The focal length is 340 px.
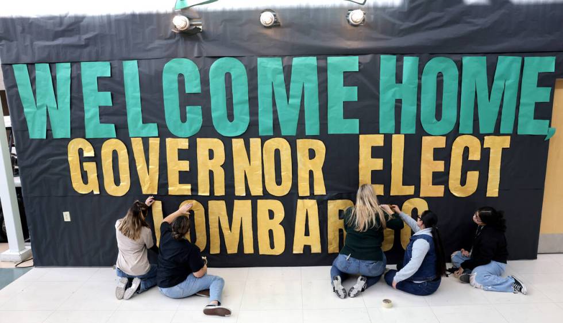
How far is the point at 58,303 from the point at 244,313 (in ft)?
6.40

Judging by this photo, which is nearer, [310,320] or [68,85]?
[310,320]

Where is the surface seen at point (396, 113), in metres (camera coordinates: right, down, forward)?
(1.29, -0.54, 3.79)

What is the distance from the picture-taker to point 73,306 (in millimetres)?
3393

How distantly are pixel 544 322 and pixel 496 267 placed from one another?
26.1 inches

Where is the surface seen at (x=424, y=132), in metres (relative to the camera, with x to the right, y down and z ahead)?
(1.62, -0.33, 3.82)

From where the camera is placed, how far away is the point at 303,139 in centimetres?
383

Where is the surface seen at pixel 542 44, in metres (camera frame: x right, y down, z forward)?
(2.86, -1.28, 3.68)

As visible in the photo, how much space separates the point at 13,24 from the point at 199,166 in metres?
2.60

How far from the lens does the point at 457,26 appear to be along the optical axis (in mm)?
3662

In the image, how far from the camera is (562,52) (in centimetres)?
370

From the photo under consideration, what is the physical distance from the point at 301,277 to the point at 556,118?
11.6ft

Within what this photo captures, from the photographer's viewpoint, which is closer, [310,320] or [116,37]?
[310,320]

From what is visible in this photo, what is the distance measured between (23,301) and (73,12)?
10.3 ft

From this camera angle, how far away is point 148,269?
3.61 meters

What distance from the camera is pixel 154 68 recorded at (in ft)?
12.3

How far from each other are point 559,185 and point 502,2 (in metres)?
2.31

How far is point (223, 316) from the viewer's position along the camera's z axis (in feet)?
10.4

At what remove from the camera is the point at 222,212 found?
3.97 meters

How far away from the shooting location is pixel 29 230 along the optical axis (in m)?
4.12
